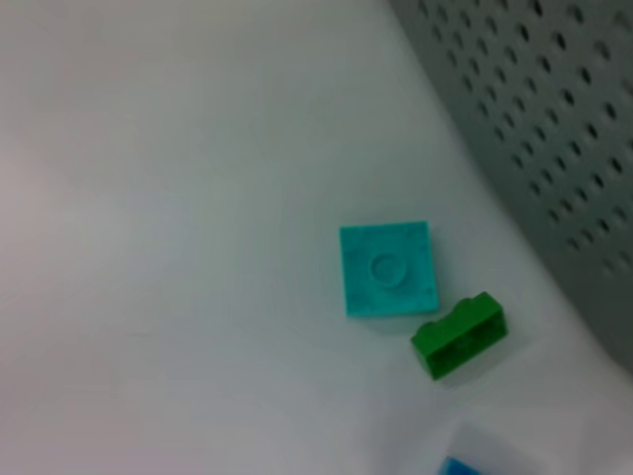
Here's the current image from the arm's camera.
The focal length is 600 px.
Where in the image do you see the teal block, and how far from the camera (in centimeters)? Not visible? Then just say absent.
(388, 267), 21.2 centimetres
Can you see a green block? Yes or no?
Yes
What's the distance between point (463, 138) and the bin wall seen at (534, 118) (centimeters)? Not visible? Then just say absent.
6.8
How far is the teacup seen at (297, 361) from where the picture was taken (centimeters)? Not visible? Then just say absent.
absent
